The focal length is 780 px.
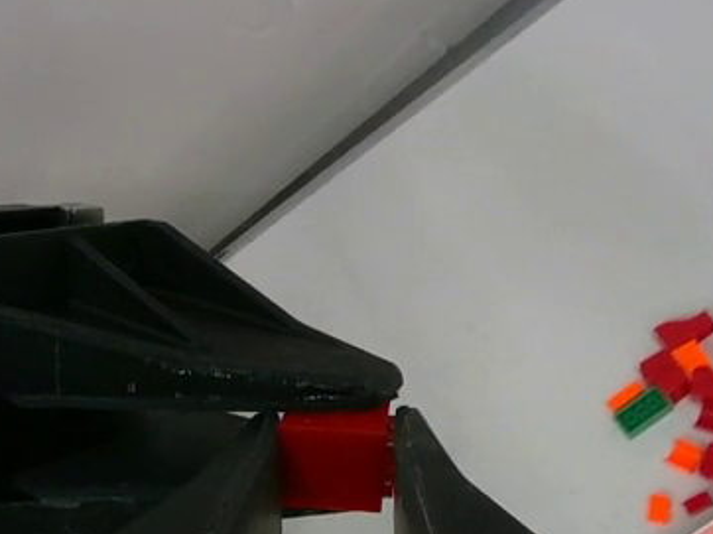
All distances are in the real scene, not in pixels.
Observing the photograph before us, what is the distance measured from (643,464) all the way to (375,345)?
0.216 m

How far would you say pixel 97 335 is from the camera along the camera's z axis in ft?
0.466

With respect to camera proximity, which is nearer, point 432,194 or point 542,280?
point 542,280

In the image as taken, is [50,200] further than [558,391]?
Yes

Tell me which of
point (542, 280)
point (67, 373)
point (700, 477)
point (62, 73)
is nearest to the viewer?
point (67, 373)

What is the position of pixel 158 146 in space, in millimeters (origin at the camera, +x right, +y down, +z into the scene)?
(-176, -106, 705)

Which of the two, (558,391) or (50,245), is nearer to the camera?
(50,245)

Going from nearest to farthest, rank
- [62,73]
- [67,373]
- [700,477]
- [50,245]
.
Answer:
[67,373], [50,245], [700,477], [62,73]

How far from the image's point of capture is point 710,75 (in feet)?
1.792

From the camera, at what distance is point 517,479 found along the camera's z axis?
0.487m

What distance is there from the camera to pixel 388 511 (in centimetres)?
52.3

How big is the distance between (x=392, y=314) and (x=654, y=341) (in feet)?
0.642

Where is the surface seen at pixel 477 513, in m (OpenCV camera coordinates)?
(0.014, 0.029, 0.090)

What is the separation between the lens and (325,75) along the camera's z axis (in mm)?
728

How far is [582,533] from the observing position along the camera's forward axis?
451mm

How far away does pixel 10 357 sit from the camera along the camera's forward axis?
0.136 meters

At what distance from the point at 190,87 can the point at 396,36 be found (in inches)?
7.68

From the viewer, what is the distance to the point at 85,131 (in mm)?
664

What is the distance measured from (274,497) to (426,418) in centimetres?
42.6

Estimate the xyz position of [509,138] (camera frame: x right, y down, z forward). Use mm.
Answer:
(119, -99, 612)

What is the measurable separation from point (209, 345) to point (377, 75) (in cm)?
63.3

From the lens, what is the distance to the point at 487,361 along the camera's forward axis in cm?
53.6

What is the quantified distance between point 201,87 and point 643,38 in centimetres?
35.9
